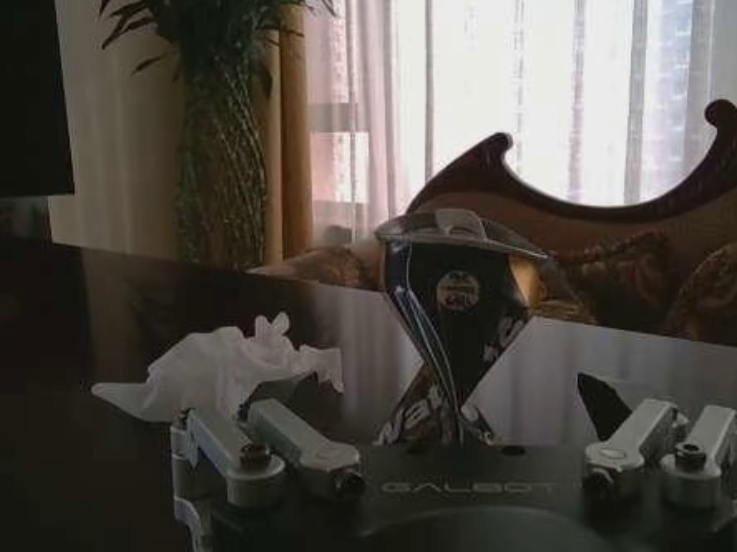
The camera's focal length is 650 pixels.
Is the spot at pixel (678, 261) nearer to the point the photo was taken from than the spot at pixel (689, 75)? True or false?
true
Does the spot at pixel (532, 7) appear deeper in the image than the spot at pixel (292, 209)? True or false?
false
I'd like the distance from the camera to the spot at pixel (536, 98). [feet]
7.2 feet
Between the spot at pixel (229, 85) and the spot at pixel (536, 98), what's the distance (feet)?
3.4 feet
Work out how far the spot at pixel (532, 7) is from the spot at pixel (292, 209). [feet]
4.2 feet
